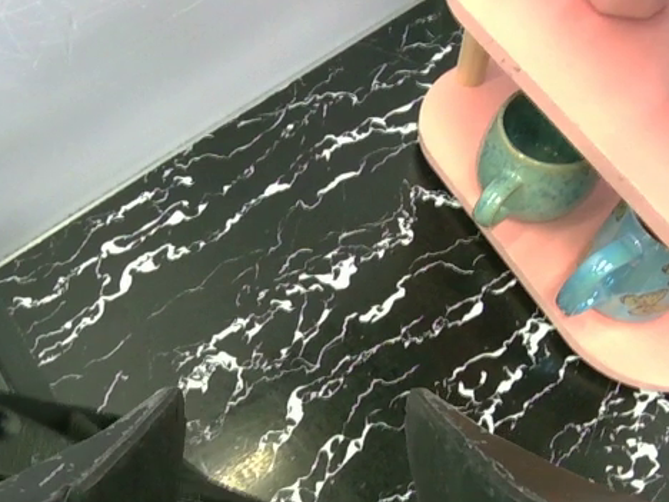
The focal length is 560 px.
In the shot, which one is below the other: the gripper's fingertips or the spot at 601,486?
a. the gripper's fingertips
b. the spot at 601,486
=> b. the spot at 601,486
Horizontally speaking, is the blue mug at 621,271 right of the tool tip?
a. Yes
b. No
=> a. Yes
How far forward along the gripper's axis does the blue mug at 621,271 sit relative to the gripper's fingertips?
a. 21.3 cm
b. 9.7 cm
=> a. 21.3 cm
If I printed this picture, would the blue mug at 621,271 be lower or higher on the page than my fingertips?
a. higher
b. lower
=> a. higher
